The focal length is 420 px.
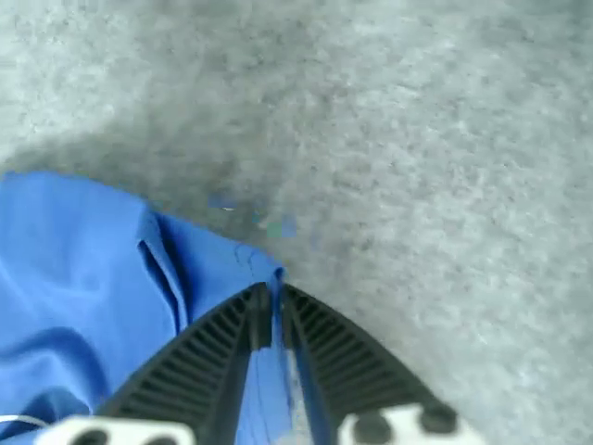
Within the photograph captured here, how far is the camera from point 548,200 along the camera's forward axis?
0.632 ft

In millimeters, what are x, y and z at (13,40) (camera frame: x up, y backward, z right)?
(85, -193, -130)

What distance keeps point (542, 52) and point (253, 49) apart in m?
0.12

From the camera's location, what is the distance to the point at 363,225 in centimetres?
20.1

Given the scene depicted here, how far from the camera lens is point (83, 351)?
0.21 m

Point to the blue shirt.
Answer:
(93, 277)

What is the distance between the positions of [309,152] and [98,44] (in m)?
0.11

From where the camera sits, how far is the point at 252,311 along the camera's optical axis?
0.12 m

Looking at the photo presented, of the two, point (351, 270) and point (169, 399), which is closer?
point (169, 399)

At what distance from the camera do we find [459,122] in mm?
188

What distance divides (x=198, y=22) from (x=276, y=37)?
0.04m

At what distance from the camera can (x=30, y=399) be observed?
0.22 metres

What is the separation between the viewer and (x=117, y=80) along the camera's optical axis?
194 mm

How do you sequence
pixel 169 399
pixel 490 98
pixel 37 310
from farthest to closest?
pixel 37 310, pixel 490 98, pixel 169 399

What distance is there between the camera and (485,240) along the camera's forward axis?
0.20 metres

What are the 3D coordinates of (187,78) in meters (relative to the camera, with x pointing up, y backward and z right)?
(0.066, -0.191, -0.049)
